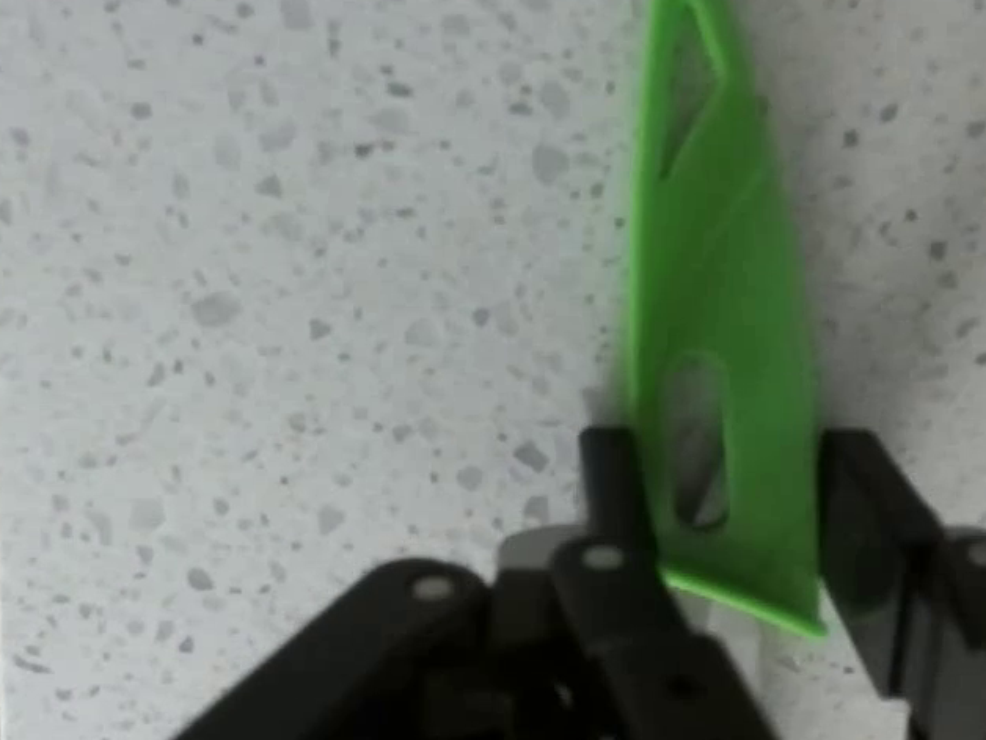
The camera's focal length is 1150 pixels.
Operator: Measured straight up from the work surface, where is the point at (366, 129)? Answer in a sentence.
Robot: Its height is 0.000 meters.
